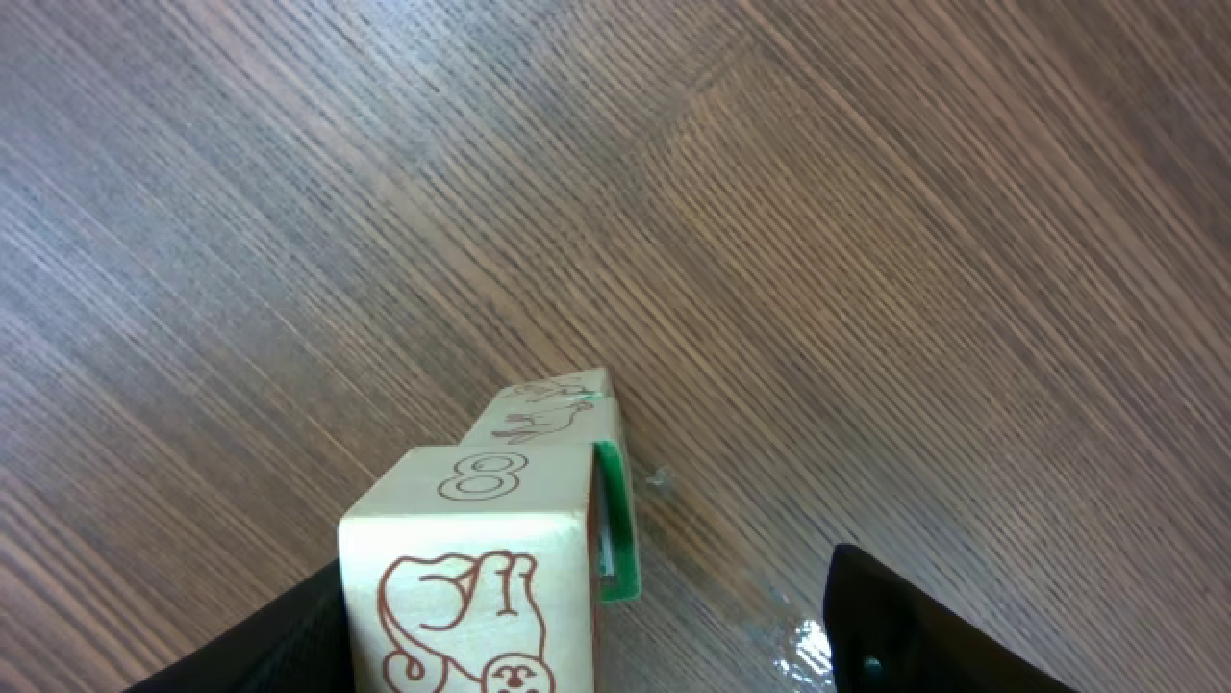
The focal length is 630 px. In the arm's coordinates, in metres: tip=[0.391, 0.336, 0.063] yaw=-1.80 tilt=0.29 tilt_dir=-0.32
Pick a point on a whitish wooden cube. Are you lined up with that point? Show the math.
Whitish wooden cube: at (468, 551)
Where the gripper would land: (608, 573)
Offset right in the picture: about -0.017 m
Offset up in the picture: about 0.015 m
Picture right, in the arm's axes = (cos(yaw), sin(yaw)) = (cos(-1.80), sin(-1.80)) = (-0.227, -0.974)
Picture up, in the arm's axes = (-sin(yaw), cos(yaw)) = (0.974, -0.227)
Move = offset right * picture right + offset up * picture up = -0.017 * (-0.227, -0.974) + 0.015 * (0.974, -0.227) = (0.018, 0.013) m
Target = tip + move = (0.391, 0.336) + (0.018, 0.013) = (0.409, 0.349) m
Distance to move = sqrt(0.018^2 + 0.013^2) = 0.022 m
Lined up (within 0.02 m)? 0.022 >= 0.02, so no
